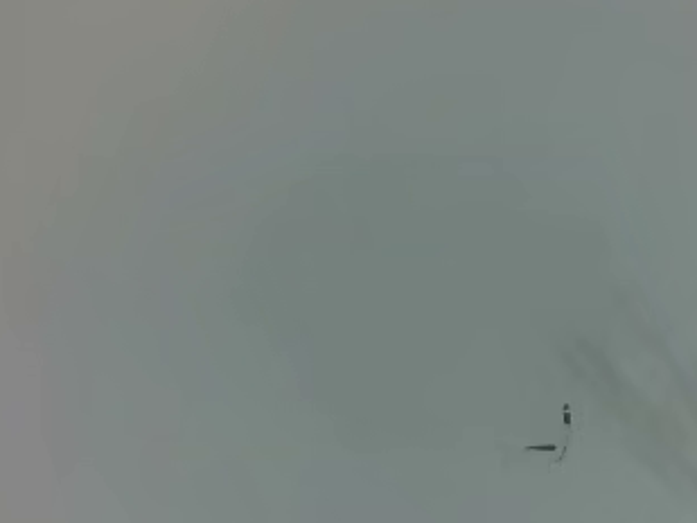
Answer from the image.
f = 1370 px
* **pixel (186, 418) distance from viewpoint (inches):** 16.1
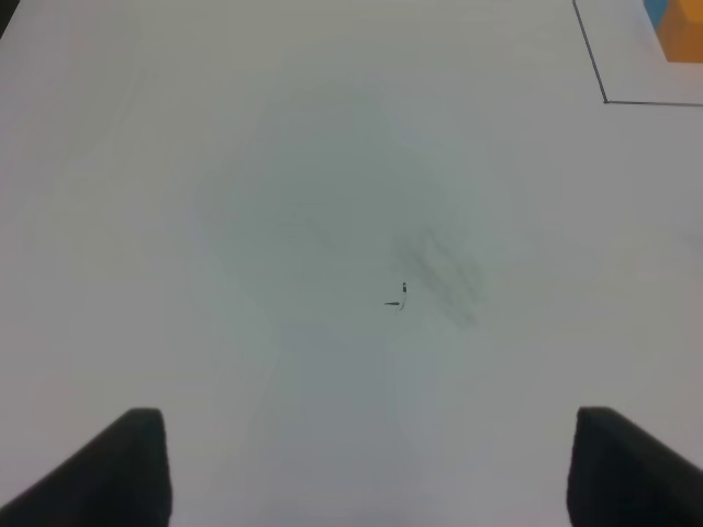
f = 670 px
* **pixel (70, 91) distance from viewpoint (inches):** 19.6
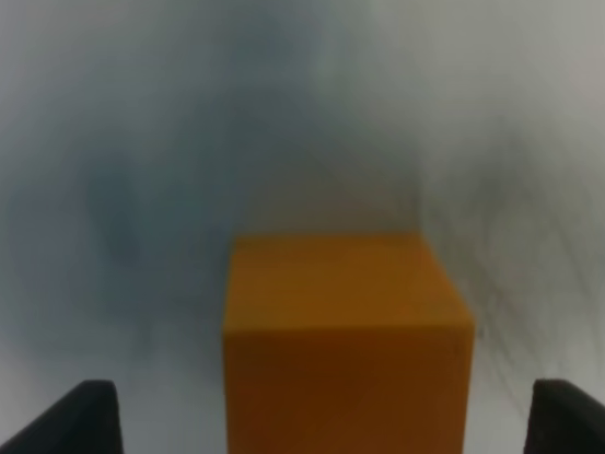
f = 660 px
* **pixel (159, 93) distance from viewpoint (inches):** 5.7
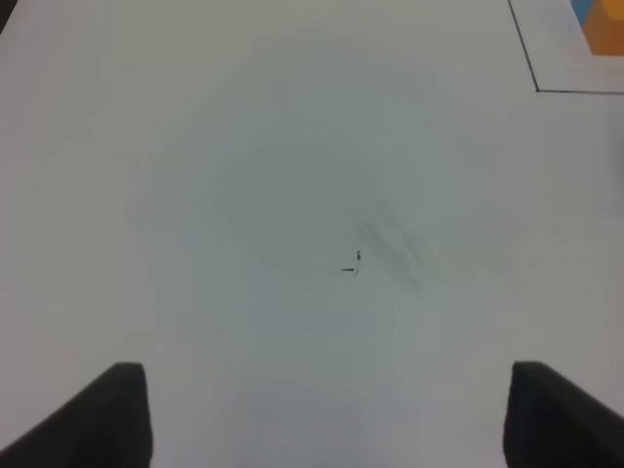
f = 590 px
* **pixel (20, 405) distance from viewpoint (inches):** 13.7
